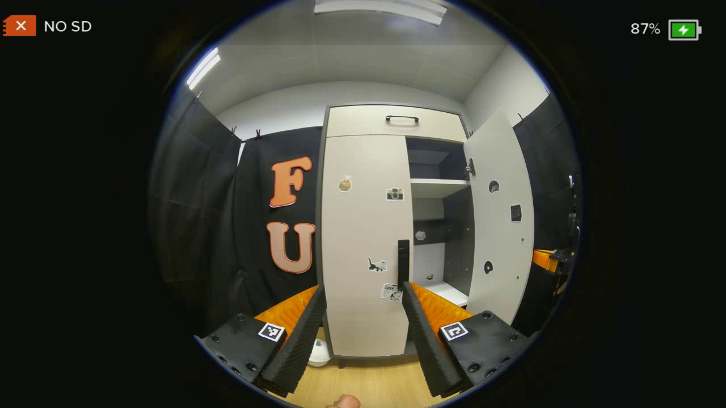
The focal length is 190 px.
Input: Distance, the spot at pixel (240,173) to the spot at pixel (443,321)?
[A] 1383 millimeters [B] 657 millimeters
Output: A
Input: Measured from the camera, is the spot at pixel (431,186) farther than the spot at pixel (443,321)?
[A] Yes [B] No
Output: A
Input: Figure out whether the spot at pixel (297,181) or the spot at pixel (485,217) is nearer the camera.
[A] the spot at pixel (485,217) [B] the spot at pixel (297,181)
Output: A
Input: Not the pixel distance, the real one: how far is the spot at pixel (457,233) from the spot at pixel (318,80)?
[A] 2644 millimeters [B] 1349 millimeters
Output: A
Input: Determine whether the spot at pixel (457,233) or the spot at pixel (240,173) is closer to the camera.
[A] the spot at pixel (240,173) [B] the spot at pixel (457,233)
Output: B
Input: Guess how far the spot at pixel (318,80) is from the lens.
[A] 1875 millimeters [B] 1035 millimeters
Output: A
